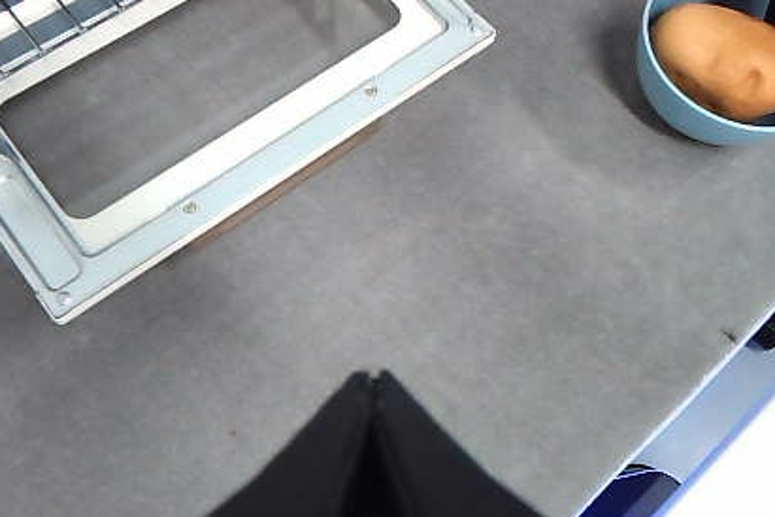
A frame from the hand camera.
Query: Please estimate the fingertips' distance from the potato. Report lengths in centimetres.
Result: 44 cm
